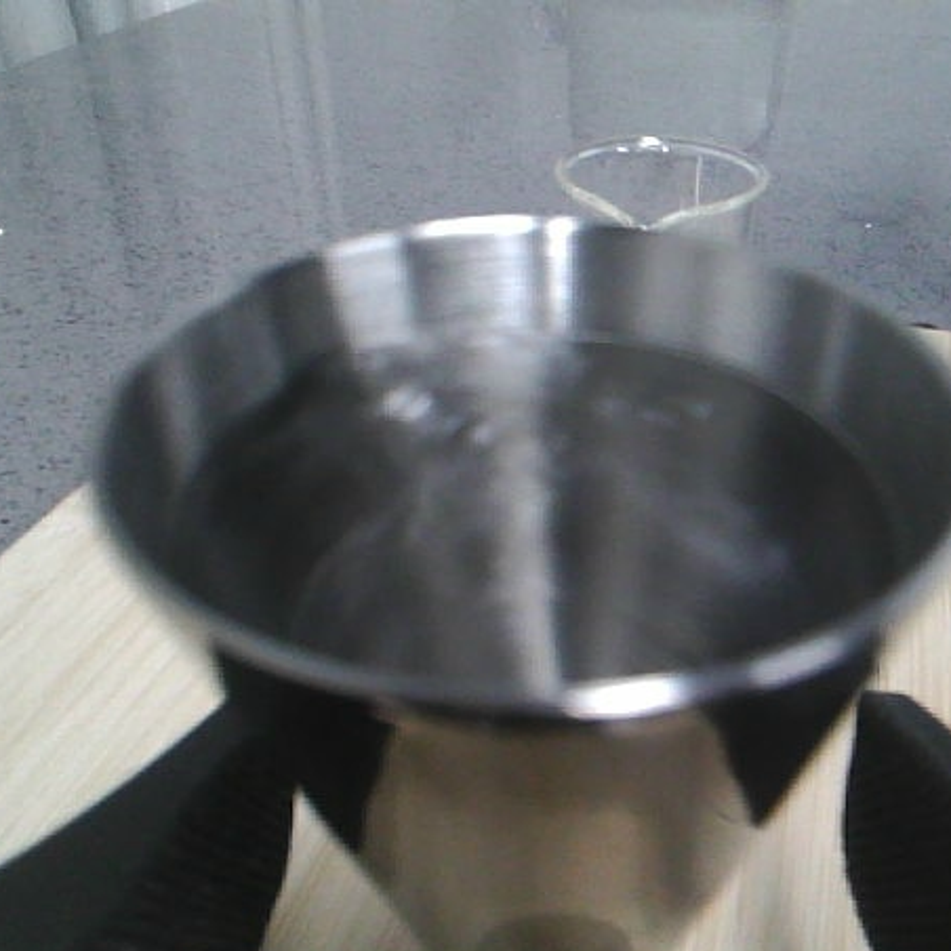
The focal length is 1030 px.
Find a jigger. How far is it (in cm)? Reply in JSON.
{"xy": [543, 516], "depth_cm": 10.6}
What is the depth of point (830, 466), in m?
0.09
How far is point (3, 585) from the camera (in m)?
0.21
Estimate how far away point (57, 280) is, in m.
0.37
